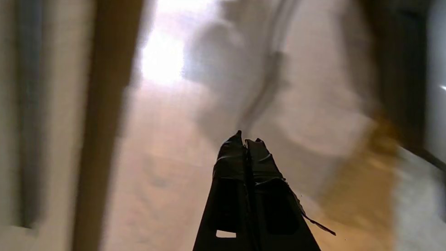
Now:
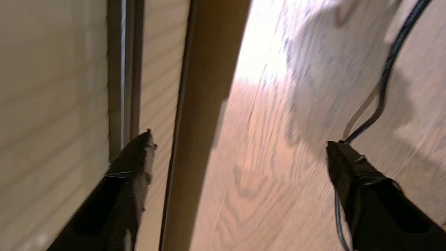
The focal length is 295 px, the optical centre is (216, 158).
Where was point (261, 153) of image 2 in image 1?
[170, 139]
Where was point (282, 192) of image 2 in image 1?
[193, 177]
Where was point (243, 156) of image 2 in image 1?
[153, 143]
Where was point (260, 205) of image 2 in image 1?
[173, 193]
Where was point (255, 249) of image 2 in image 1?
[171, 239]
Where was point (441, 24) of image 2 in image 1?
[307, 22]
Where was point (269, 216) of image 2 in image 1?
[182, 203]
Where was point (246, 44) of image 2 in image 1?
[151, 30]
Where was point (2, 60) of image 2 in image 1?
out of view
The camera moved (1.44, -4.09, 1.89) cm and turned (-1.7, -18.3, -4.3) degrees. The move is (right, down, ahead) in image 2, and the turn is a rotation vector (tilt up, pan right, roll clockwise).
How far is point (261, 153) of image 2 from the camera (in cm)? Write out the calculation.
In image 1: (170, 139)
Lens distortion: small
Without the rotation = (170, 139) rotated by (1.7, 18.3, 4.3) degrees = (267, 130)
Shift in y = 130 - 153 = -23 px
Pixels from centre = 130 - 158 = -28 px
Depth = (focal length * move down - pixels from centre * move ahead) / shift = (295 * (-4.09) - (-28) * 1.89) / (-23) = (-1206.55 - (-52.92)) / (-23) = -1153.63 / (-23) = 50.2 cm
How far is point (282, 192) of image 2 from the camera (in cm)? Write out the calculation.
In image 1: (193, 177)
Lens distortion: small
Without the rotation = (193, 177) rotated by (1.7, 18.3, 4.3) degrees = (287, 170)
Shift in y = 170 - 192 = -22 px
Pixels from centre = 170 - 158 = 12 px
Depth = (focal length * move down - pixels from centre * move ahead) / shift = (295 * (-4.09) - 12 * 1.89) / (-22) = (-1206.55 - 22.68) / (-22) = -1229.23 / (-22) = 55.9 cm
